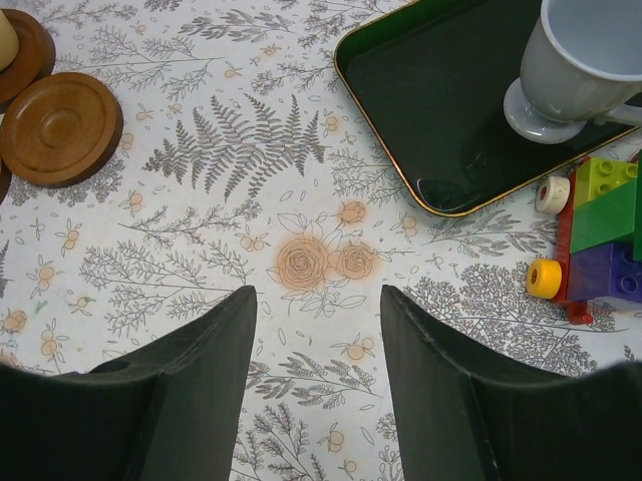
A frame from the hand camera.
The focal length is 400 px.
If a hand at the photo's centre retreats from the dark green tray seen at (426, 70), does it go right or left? left
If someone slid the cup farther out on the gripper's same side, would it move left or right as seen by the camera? right
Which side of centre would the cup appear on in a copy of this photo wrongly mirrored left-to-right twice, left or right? right
